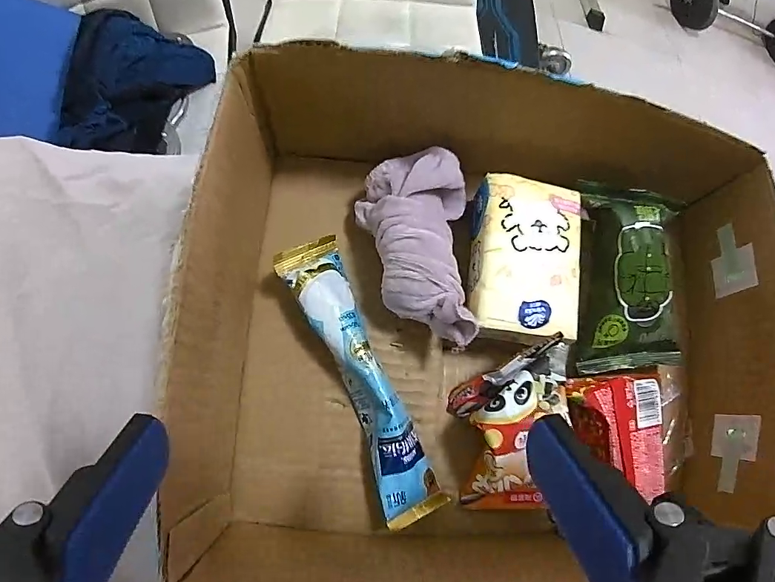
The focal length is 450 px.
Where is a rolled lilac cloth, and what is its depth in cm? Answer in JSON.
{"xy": [413, 242], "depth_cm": 24.2}
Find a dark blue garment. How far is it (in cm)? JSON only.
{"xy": [126, 79], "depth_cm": 60.4}
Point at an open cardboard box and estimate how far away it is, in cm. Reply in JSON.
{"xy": [222, 264], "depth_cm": 21.7}
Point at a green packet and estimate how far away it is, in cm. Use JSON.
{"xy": [632, 279], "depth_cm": 23.5}
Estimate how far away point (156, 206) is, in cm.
28.8
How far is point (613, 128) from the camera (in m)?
0.218
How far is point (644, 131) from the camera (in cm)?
21.3
